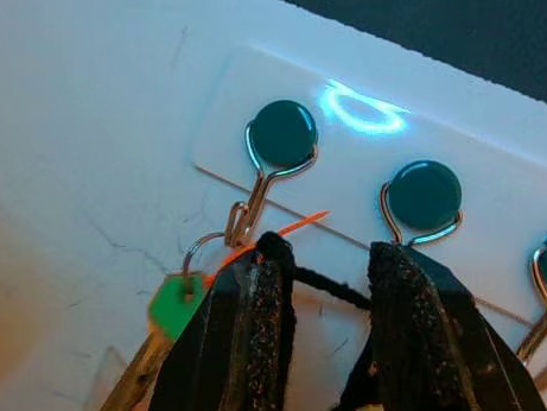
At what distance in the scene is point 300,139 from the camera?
0.459ft

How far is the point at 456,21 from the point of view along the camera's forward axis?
137mm

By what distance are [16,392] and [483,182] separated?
0.16 meters

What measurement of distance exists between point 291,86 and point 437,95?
0.04 m

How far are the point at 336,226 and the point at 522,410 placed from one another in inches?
3.02

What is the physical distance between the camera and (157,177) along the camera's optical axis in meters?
0.16

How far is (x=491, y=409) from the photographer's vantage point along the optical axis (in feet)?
0.22

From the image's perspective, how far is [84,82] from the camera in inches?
6.58

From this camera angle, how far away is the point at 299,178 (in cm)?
14.3

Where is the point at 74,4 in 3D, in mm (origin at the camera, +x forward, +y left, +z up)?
(170, 71, 71)

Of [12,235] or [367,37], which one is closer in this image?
[367,37]

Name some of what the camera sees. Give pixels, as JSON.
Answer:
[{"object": "thin black cord", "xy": [330, 288]}]

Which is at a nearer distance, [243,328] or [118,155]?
[243,328]

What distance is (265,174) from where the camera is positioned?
0.14 m

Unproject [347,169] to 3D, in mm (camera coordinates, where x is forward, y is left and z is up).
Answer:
(140, -21, 11)

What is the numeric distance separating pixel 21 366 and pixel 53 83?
9.8 centimetres

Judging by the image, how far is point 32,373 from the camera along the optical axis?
0.16 meters

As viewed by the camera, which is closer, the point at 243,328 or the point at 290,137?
the point at 243,328
